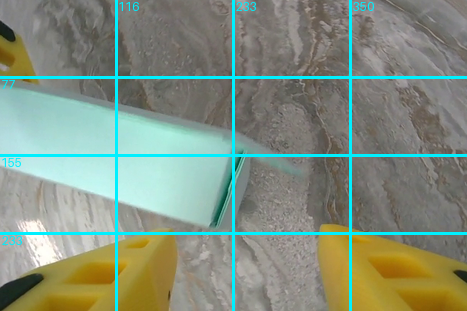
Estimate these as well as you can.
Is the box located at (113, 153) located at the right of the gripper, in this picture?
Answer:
no
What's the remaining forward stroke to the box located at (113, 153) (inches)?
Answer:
1.5 inches
